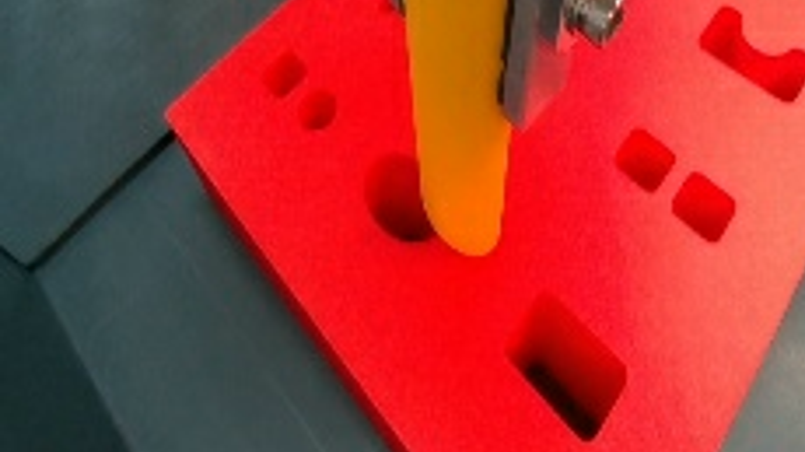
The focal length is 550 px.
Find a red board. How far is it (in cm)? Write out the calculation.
Pixel: (565, 397)
Endpoints: (217, 65), (768, 341)
Size in the image = √((768 − 217)² + (341 − 65)²) = 616 px
Actual size ≈ 23.8 cm
Distance = focal length × actual size ÷ size in the image = 550 × 23.8 ÷ 616 = 21.2 cm
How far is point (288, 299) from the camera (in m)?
0.232
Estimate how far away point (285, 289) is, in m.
0.216
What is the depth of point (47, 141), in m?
0.271
